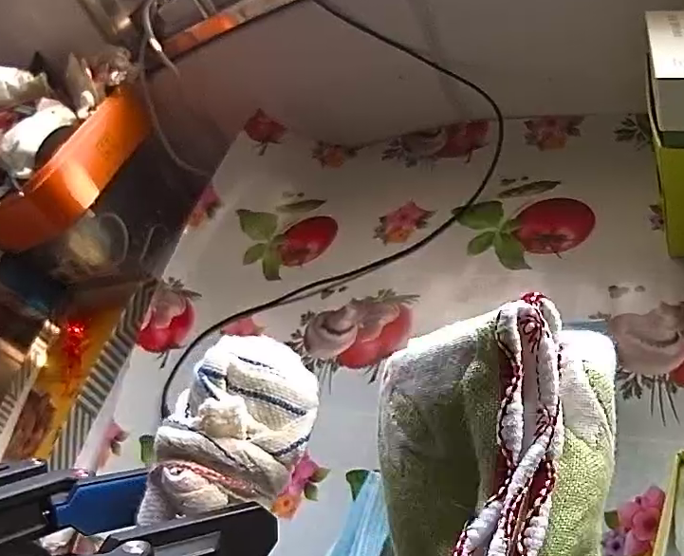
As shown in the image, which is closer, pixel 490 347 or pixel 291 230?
pixel 490 347

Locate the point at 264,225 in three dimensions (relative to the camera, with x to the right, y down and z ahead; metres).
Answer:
(-0.085, -0.059, 0.631)

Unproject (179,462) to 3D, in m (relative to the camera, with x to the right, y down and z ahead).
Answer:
(-0.051, 0.052, 0.166)

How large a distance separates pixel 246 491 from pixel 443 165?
46.4 cm

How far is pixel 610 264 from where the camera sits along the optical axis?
1.281ft

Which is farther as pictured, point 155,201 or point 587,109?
point 155,201

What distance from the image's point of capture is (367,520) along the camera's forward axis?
31.4 cm

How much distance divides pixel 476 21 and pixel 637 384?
1.167ft

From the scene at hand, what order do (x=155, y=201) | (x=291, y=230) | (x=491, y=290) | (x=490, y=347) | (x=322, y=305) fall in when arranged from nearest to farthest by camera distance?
1. (x=490, y=347)
2. (x=491, y=290)
3. (x=322, y=305)
4. (x=291, y=230)
5. (x=155, y=201)

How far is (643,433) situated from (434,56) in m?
0.40

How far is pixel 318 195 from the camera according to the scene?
25.07 inches

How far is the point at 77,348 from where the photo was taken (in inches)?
28.07

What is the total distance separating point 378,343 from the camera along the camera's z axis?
44.4cm

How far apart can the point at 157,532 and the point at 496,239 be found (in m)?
0.38

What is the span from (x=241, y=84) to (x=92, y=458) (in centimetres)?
43.4

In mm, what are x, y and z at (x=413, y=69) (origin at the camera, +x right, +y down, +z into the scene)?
(59, -212, 563)

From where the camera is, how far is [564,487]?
0.10 metres

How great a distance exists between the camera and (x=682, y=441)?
10.88 inches

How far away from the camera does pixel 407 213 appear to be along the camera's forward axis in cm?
54.4

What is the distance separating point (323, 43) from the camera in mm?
575

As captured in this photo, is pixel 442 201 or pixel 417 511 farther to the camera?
pixel 442 201

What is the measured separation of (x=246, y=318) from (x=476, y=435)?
46.1 centimetres

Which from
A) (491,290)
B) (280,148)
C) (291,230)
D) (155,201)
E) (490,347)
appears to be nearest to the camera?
(490,347)
